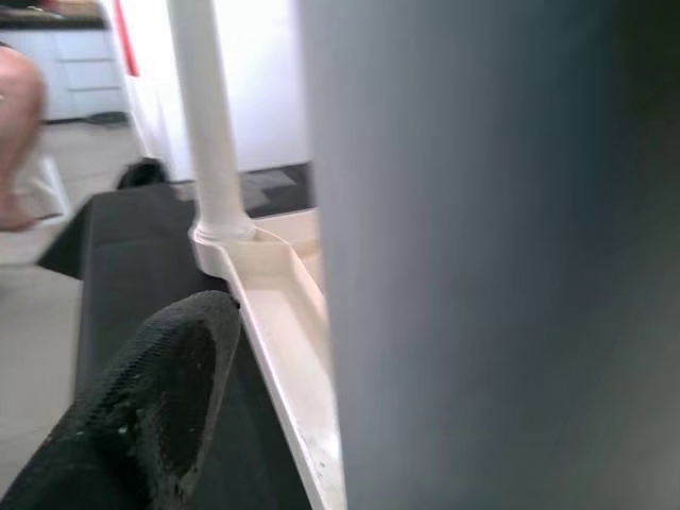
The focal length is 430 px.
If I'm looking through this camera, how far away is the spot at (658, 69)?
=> The depth is 0.08 metres.
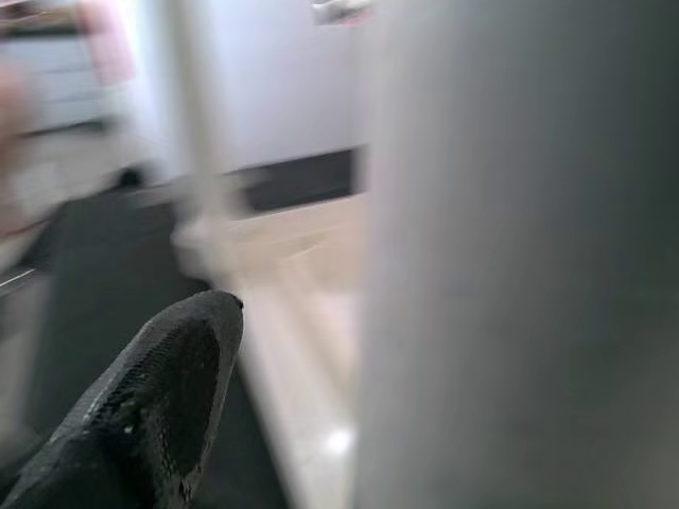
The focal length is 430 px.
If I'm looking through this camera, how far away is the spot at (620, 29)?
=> The depth is 0.08 metres.
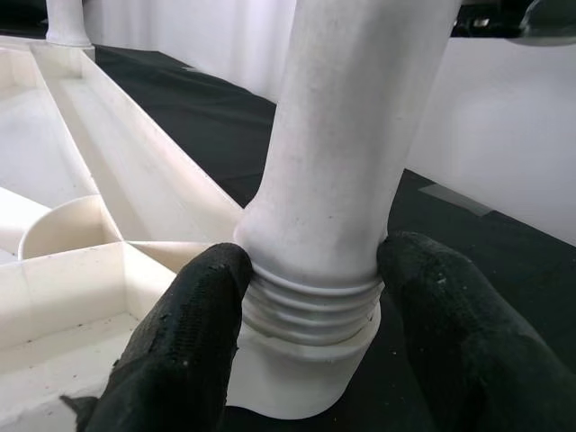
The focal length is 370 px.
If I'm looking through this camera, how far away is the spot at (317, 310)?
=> The depth is 0.10 metres.
